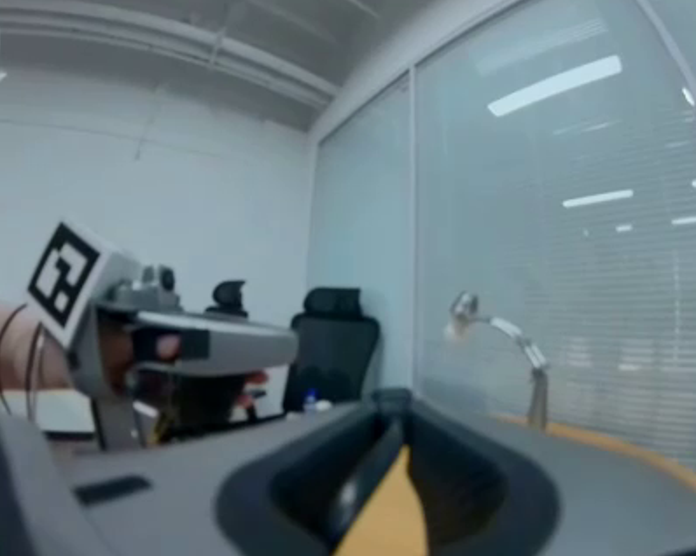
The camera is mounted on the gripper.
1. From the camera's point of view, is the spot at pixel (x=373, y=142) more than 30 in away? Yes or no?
Yes.
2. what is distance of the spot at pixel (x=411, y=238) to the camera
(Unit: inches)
Around 44.5 in.
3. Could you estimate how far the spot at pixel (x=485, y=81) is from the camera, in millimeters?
Around 844 mm.
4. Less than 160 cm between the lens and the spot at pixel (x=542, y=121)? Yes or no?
Yes.
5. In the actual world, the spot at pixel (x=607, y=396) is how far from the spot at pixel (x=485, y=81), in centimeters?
Around 123.4 cm.
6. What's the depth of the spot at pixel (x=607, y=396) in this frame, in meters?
Around 0.469 m.
